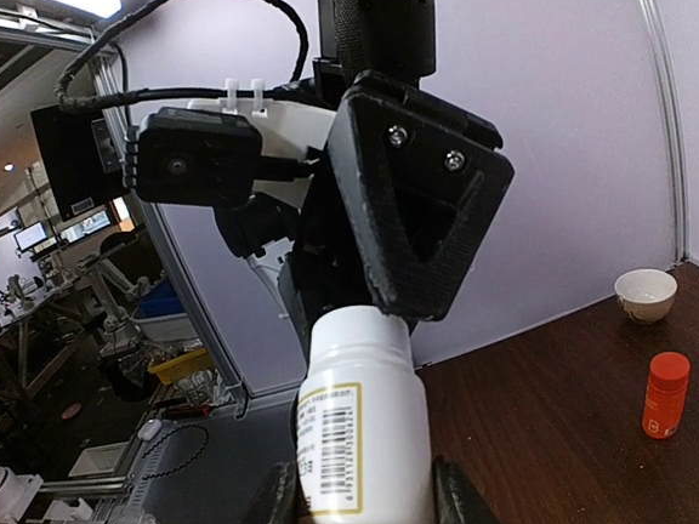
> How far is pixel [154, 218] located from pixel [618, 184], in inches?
34.5 inches.
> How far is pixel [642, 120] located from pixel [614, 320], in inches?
16.0 inches.
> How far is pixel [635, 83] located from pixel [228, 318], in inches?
36.2 inches.
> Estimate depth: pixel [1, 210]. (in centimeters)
301.4 centimeters.
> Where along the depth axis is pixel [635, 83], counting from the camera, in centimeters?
62.1 centimeters.
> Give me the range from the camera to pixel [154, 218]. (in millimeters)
662 millimeters.
